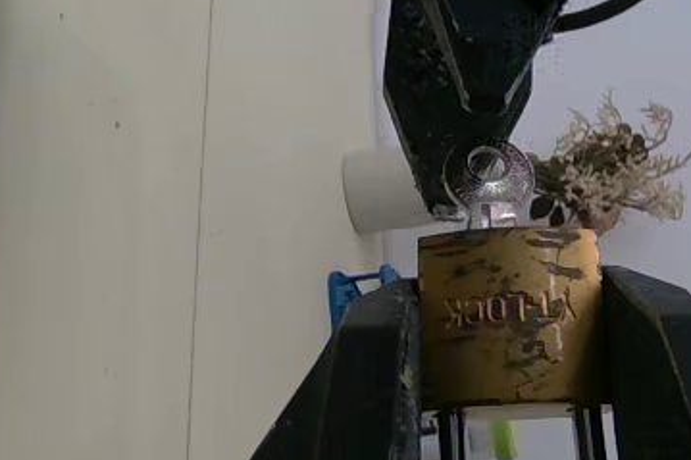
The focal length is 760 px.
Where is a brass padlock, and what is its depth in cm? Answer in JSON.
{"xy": [507, 295], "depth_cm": 9.4}
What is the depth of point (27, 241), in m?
0.237
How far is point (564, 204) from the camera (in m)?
0.686
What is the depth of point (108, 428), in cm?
26.2
